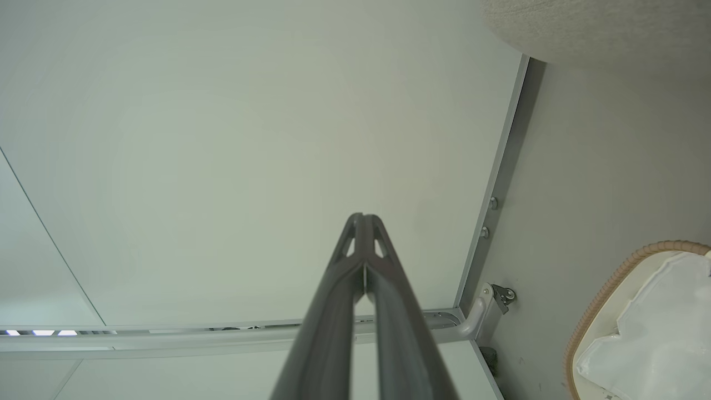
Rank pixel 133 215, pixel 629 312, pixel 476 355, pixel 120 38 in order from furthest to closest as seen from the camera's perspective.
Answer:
1. pixel 476 355
2. pixel 133 215
3. pixel 120 38
4. pixel 629 312

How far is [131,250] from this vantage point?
0.72 metres

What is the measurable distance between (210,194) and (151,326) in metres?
0.56

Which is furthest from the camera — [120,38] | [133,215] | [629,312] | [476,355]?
[476,355]

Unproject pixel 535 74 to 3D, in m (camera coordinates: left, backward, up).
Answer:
(-0.435, -0.642, 0.302)

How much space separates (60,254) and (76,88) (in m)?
0.47

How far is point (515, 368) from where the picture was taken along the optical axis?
0.73 meters

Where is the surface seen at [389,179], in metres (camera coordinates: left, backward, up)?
(-0.089, -0.697, 0.050)

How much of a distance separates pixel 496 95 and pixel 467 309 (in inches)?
28.32

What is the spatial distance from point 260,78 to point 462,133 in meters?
0.47

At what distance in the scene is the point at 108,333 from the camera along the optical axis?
0.81 m

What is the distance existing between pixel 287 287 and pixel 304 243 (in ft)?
0.57

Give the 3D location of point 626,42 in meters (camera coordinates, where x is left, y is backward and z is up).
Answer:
(-0.188, -0.177, 0.109)

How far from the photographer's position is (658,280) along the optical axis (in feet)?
1.01

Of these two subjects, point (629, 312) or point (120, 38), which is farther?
point (120, 38)

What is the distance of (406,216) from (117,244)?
777 mm

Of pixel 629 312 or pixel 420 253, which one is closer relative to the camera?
pixel 629 312

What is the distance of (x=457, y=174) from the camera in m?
0.70

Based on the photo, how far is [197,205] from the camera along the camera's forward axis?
676 mm

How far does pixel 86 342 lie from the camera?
74.4 centimetres

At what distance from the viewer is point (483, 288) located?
0.76m

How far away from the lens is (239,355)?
0.76m

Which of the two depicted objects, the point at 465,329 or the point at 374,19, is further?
the point at 465,329
